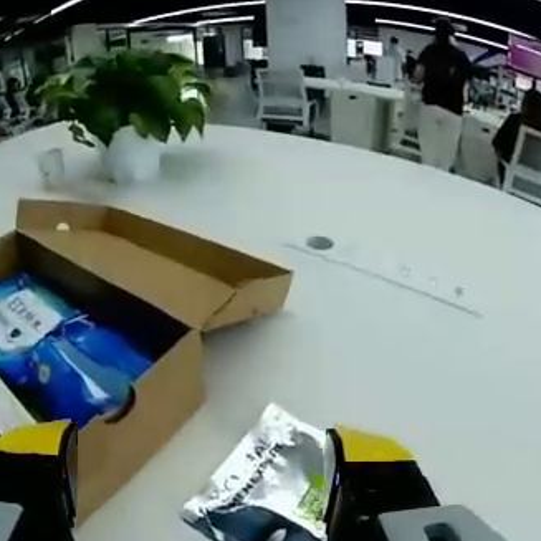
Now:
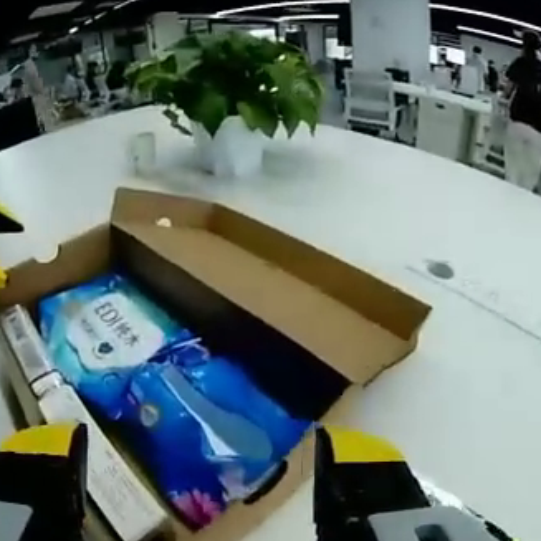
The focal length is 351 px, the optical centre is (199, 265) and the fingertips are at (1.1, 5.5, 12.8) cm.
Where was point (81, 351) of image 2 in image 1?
out of view
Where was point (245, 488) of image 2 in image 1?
[108, 413]
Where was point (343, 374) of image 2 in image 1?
[186, 324]
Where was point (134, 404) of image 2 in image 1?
[33, 367]
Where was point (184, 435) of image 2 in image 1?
[69, 385]
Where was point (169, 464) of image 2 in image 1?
[59, 408]
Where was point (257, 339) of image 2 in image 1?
[132, 311]
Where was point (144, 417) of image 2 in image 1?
[41, 376]
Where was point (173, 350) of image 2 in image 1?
[65, 325]
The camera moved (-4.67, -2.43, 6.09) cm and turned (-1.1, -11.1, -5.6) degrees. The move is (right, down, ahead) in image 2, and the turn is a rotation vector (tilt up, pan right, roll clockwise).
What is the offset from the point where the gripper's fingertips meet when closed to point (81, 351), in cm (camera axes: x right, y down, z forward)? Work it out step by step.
In image 1: out of view, so can't triangulate
Estimated depth ~ 29.2 cm
Right of the camera ~ -10.4 cm
Down from the camera ~ 7.6 cm
Offset = (right, down, depth) - fingertips = (-10.4, 7.6, 29.2) - (1.1, 5.5, 12.8) = (-11.5, 2.1, 16.4) cm
Is that point where the fingertips would close? no
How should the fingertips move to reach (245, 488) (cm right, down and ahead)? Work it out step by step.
In image 1: (108, 413)
Lens distortion: too large to triangulate
Estimated depth ~ 16.2 cm
Right of the camera ~ 2.5 cm
Down from the camera ~ 12.1 cm
Offset = (right, down, depth) - fingertips = (2.5, 12.1, 16.2) - (1.1, 5.5, 12.8) = (1.4, 6.6, 3.4) cm
Is that point where the fingertips would close? no
